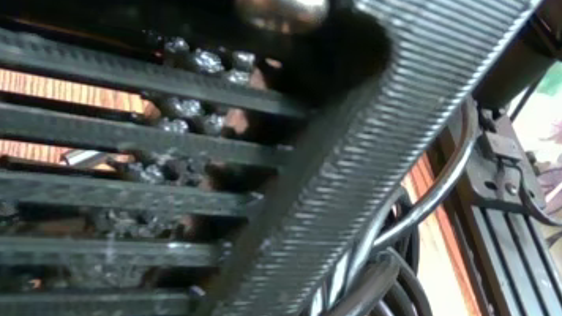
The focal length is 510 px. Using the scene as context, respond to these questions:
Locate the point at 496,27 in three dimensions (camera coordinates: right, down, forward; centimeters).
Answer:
(1.8, -1.1, 4.3)

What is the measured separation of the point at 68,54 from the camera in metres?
0.038

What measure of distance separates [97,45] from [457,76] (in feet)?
0.094

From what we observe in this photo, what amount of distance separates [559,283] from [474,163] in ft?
0.291

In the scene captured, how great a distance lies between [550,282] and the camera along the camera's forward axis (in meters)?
0.292

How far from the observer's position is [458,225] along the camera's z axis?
0.983ft

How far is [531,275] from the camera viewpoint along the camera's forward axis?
285 mm

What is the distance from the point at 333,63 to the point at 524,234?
30.9 centimetres

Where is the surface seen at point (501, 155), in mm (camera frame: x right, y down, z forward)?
(143, -2, 324)

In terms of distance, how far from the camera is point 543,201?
323 mm

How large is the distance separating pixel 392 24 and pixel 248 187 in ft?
0.062

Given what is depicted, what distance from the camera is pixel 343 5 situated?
39 mm

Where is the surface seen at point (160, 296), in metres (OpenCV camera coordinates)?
(-0.011, 0.013, 0.047)

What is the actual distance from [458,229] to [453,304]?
4.8 cm

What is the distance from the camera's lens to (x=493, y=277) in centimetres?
27.4

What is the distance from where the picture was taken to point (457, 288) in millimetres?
278

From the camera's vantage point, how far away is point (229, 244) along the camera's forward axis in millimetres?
48
